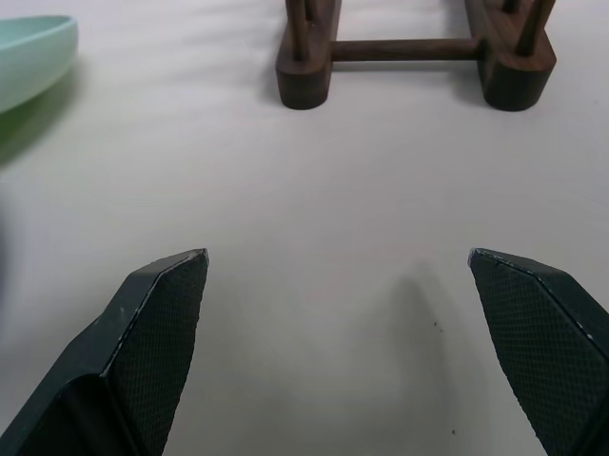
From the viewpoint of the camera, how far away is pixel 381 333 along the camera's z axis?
113 millimetres

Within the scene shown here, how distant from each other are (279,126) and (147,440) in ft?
0.452

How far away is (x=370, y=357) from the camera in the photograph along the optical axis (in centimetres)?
10.9

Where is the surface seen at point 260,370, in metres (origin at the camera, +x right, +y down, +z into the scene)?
(-0.013, 0.041, 0.107)

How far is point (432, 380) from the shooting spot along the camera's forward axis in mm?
103

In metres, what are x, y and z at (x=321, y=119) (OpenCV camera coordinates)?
(0.008, -0.051, 0.172)

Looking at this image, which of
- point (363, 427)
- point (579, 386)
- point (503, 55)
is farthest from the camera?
point (503, 55)

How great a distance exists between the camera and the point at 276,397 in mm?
103

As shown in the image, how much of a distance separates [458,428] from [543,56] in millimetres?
153

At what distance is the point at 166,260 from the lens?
0.086 metres

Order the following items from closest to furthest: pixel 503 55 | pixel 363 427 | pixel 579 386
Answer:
1. pixel 579 386
2. pixel 363 427
3. pixel 503 55

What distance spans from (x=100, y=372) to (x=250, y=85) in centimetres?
16.8

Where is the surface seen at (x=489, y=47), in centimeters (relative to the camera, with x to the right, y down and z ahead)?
(8.3, -8.2, 16.7)

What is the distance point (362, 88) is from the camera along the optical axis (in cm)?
18.2

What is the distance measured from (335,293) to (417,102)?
10.4cm

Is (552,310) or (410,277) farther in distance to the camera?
(410,277)

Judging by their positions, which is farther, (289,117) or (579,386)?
(289,117)

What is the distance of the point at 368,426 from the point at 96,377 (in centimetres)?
7.1

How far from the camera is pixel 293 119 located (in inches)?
6.87

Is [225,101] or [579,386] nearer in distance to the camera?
[579,386]

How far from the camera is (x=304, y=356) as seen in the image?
0.110m

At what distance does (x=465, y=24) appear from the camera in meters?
0.211

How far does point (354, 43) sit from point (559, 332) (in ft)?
0.539
